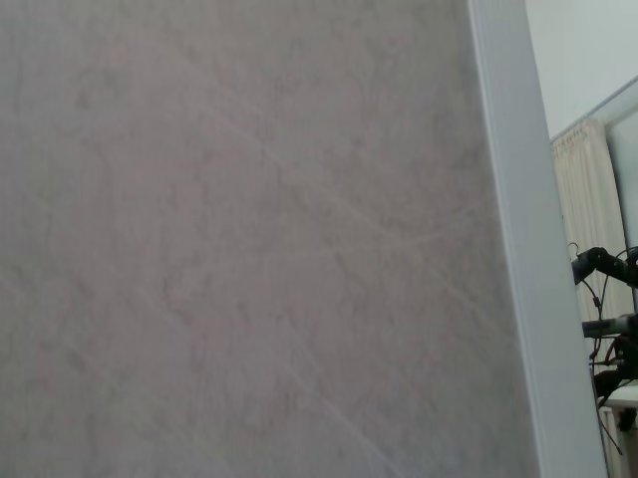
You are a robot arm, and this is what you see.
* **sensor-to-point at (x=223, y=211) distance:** 0.530 m
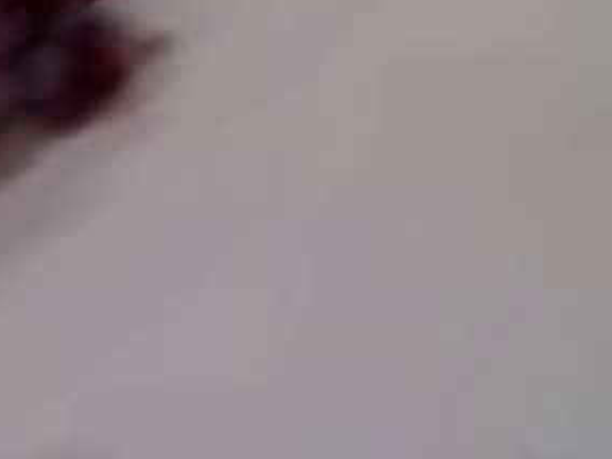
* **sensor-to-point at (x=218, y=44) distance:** 0.498 m
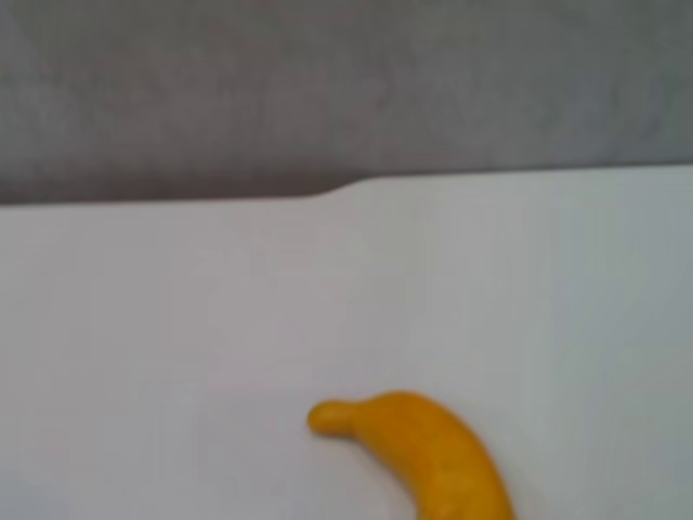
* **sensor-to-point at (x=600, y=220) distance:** 0.432 m
